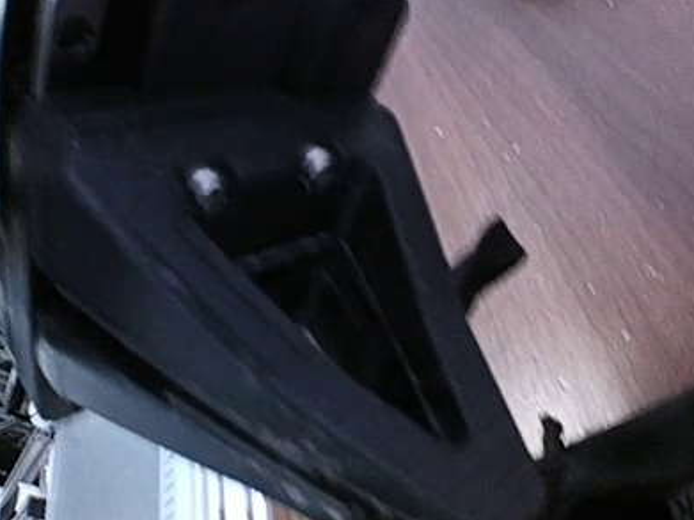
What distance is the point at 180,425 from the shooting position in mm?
86

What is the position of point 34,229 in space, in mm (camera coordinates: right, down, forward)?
(-43, -4, 76)

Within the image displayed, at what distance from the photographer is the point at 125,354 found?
8.9 centimetres

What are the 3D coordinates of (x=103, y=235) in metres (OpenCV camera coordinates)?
(-0.030, -0.003, 0.070)

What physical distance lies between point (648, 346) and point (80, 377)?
15.3cm

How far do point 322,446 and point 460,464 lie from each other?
0.019 metres

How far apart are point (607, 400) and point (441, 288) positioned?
10.6 centimetres

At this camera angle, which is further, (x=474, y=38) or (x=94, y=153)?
(x=474, y=38)

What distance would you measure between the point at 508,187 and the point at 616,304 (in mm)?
79

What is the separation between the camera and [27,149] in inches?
2.86

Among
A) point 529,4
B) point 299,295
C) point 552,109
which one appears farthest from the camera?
point 529,4

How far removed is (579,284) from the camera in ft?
0.639

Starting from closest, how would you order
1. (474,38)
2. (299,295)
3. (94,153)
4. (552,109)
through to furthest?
(94,153), (299,295), (552,109), (474,38)

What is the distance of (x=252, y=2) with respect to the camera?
0.088 metres

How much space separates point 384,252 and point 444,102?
22.5 cm

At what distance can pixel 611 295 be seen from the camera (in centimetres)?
18.3

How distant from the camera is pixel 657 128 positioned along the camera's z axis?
19.0cm

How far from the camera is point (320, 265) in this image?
10.9 centimetres

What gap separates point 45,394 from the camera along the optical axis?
4.23 inches

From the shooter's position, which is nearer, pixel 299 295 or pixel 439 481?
pixel 439 481

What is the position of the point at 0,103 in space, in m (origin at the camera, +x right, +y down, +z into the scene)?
(-0.055, -0.025, 0.083)

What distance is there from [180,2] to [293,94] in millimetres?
28

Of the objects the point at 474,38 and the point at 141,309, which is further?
the point at 474,38
